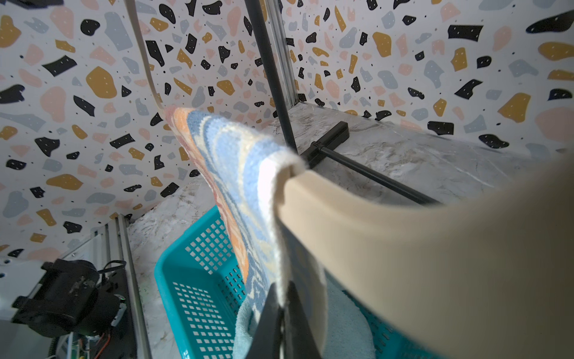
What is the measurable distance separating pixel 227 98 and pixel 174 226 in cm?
42.5

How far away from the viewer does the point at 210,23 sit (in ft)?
1.927

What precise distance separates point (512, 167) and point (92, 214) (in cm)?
101.5

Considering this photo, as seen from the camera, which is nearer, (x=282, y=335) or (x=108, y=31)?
(x=282, y=335)

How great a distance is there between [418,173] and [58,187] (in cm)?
87.0

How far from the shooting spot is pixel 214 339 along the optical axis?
27.0 cm

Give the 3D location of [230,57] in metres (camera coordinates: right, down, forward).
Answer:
(-0.172, -0.366, 0.656)

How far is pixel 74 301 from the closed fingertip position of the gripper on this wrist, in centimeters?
40.1

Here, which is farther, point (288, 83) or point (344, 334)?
point (288, 83)

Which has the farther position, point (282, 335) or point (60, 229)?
point (60, 229)

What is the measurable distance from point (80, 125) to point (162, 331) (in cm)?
49.6

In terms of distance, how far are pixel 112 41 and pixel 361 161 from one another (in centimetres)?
66.2

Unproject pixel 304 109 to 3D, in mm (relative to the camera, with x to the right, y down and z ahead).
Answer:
(83, -243, 767)

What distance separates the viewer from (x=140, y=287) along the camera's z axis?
1.393ft

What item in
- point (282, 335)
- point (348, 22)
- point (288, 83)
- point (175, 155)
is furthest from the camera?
point (288, 83)

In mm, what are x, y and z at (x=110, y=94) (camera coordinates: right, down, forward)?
(-441, -199, 513)

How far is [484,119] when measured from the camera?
432mm

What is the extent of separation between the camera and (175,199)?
602 mm

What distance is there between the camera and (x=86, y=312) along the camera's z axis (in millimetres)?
331

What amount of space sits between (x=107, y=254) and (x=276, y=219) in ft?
2.140

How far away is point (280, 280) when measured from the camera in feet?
0.276

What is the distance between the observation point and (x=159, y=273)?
0.305 m

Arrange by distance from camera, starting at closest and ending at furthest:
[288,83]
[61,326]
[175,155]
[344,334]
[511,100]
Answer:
[344,334]
[61,326]
[511,100]
[175,155]
[288,83]

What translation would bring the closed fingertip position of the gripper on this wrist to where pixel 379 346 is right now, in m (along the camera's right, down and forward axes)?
(0.127, 0.155, 0.169)

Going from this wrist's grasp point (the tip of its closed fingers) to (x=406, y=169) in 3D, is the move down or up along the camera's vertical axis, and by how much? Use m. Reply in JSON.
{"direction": "up", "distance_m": 0.069}

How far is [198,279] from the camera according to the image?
0.359 metres

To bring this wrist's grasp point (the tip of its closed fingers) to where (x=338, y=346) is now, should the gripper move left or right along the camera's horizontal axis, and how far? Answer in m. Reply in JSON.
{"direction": "right", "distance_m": 0.060}
